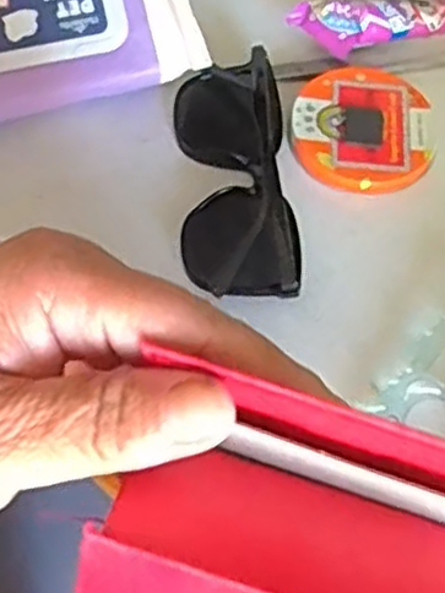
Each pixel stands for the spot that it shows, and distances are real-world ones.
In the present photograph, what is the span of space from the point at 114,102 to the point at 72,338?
266 millimetres

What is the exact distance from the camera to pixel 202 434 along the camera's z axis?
183 millimetres

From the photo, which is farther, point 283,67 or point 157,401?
point 283,67

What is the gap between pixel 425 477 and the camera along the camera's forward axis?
0.613 ft

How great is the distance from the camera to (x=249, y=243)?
1.216 feet

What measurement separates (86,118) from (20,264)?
0.26 m

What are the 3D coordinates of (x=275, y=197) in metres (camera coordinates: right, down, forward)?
(0.024, -0.045, 0.381)

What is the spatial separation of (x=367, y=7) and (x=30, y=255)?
1.044 feet

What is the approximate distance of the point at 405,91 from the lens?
0.44 m

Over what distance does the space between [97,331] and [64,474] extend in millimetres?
31

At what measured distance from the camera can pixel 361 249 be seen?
1.317 feet

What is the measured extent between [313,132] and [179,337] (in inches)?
10.06

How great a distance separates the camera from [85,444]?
178mm

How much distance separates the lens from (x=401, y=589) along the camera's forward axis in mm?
197

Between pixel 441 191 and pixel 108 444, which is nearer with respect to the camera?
pixel 108 444

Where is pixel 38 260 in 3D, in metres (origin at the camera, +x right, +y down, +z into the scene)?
(-0.041, -0.008, 0.187)

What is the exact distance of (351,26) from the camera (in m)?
0.44

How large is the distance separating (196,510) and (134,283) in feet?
0.18

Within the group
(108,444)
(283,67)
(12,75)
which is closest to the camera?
(108,444)

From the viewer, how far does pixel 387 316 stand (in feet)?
1.29

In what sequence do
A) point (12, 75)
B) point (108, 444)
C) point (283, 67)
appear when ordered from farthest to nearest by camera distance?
point (283, 67)
point (12, 75)
point (108, 444)

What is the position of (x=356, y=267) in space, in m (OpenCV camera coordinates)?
(0.064, -0.014, 0.399)
